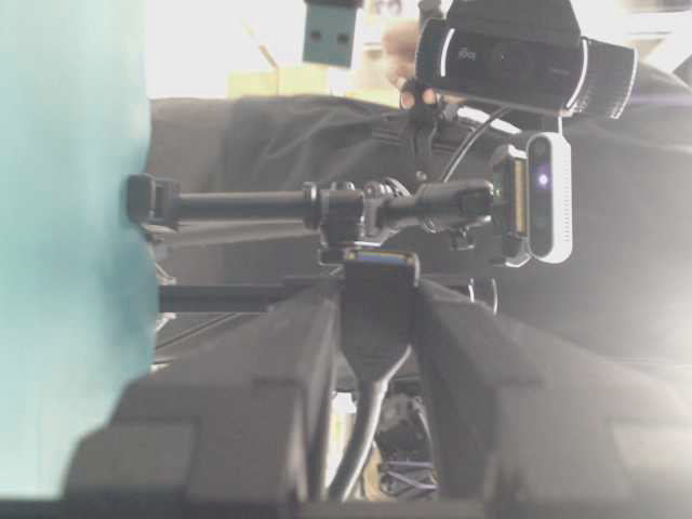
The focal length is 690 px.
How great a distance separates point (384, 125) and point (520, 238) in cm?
53.4

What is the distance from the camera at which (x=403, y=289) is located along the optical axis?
0.158 m

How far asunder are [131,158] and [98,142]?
2.26 inches

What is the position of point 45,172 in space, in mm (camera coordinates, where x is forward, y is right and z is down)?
(387, -163, -47)

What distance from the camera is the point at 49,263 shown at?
391mm

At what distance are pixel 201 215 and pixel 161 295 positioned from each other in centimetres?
7.8

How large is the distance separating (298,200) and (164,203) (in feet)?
0.350

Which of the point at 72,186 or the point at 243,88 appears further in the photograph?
the point at 243,88

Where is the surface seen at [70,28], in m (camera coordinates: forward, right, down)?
(0.413, -0.159, -0.137)

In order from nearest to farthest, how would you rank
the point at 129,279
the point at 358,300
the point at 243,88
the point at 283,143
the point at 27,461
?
the point at 358,300 → the point at 27,461 → the point at 129,279 → the point at 283,143 → the point at 243,88

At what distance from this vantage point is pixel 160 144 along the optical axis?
1.020 meters

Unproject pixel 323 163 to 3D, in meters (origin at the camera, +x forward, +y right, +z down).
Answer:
(0.995, -0.016, -0.132)

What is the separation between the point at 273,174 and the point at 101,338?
58.2 cm

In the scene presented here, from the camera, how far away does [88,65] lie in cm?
43.7

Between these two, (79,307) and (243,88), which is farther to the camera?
(243,88)

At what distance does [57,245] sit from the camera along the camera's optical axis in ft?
1.315

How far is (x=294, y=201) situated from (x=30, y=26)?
248 millimetres

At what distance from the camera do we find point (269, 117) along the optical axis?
1.043 meters

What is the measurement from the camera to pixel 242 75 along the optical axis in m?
3.436

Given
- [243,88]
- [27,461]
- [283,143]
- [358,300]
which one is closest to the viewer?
[358,300]

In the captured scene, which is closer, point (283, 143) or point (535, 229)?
point (535, 229)

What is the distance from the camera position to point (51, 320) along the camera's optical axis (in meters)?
0.392

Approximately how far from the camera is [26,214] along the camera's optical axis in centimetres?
36.7
